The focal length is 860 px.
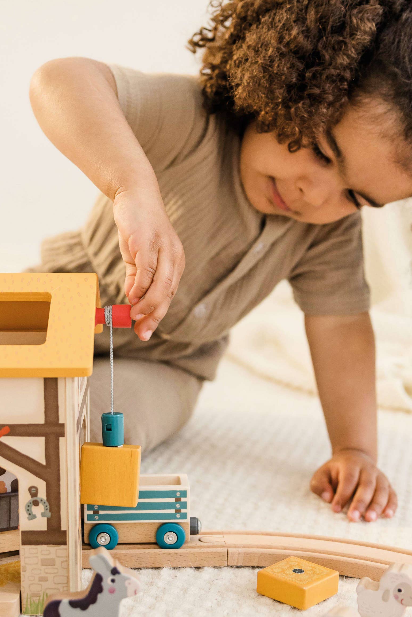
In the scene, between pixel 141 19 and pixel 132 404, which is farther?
pixel 141 19

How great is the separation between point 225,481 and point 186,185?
0.34m

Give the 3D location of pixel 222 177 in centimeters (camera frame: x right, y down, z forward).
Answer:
(2, -15, 103)

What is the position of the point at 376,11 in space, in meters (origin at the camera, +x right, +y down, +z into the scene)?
(0.16, -0.28, 0.84)

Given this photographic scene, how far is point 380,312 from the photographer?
1477mm

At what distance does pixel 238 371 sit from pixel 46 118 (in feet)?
2.55

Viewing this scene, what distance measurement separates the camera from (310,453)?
1.08 m

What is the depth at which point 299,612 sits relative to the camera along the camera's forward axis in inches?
24.9

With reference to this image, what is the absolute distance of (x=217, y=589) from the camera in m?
0.66

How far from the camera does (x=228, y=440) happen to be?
1121mm

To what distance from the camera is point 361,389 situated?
1.04 m

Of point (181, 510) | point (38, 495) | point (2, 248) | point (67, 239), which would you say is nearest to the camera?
point (38, 495)

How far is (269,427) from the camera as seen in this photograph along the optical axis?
119 cm

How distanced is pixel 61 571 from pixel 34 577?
0.02 metres

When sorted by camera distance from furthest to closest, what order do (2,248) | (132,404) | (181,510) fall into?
1. (2,248)
2. (132,404)
3. (181,510)

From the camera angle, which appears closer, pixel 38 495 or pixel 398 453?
pixel 38 495

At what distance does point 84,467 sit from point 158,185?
375 mm

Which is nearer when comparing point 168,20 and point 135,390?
point 135,390

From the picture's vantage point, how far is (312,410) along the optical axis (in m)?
1.30

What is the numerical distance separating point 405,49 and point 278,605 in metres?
0.52

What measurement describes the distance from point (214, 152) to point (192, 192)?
0.05 metres

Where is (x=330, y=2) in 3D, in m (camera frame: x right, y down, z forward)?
(0.12, -0.30, 0.86)

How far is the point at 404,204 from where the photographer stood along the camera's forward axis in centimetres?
144
